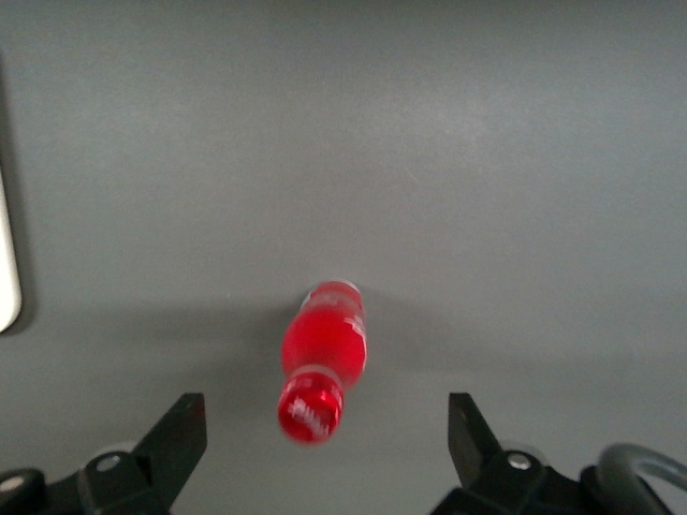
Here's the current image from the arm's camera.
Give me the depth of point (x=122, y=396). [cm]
35.3
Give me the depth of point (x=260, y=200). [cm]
33.5
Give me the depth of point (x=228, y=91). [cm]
32.7
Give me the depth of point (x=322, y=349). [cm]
20.6
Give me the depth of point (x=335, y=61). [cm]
32.4
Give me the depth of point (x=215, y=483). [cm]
36.1
